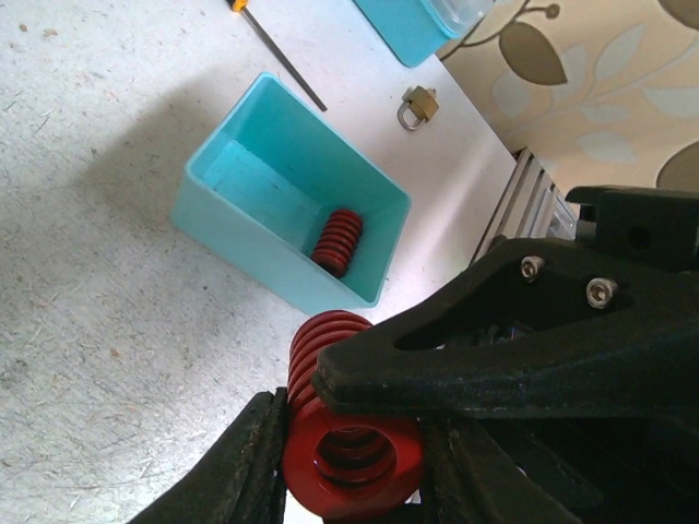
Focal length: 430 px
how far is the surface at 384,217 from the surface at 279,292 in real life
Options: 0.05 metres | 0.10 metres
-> 0.10 metres
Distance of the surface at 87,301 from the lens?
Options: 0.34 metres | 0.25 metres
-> 0.25 metres
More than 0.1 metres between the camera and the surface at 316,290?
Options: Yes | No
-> Yes
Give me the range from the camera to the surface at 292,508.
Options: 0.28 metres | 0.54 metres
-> 0.28 metres
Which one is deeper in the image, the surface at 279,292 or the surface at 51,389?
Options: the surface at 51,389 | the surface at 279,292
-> the surface at 279,292
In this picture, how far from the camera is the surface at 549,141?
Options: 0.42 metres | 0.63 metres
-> 0.63 metres
